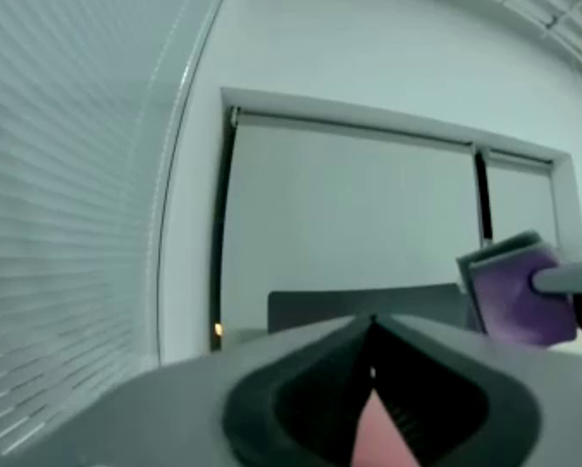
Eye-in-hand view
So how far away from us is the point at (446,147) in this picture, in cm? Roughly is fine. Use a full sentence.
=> In this image, the depth of the point at (446,147) is roughly 124 cm.
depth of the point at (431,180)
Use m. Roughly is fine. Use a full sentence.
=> Seen from the camera, the point at (431,180) lies at a depth of 1.22 m.
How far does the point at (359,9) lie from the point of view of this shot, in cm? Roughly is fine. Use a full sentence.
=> In camera coordinates, the point at (359,9) has a depth of 111 cm.
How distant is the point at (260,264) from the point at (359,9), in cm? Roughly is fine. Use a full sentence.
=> The real-world distance between the point at (359,9) and the point at (260,264) is approximately 147 cm.
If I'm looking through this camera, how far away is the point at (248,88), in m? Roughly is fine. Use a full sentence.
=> From where the picture was taken, the point at (248,88) is about 1.04 m away.
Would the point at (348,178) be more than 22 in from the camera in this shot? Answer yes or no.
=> Yes.
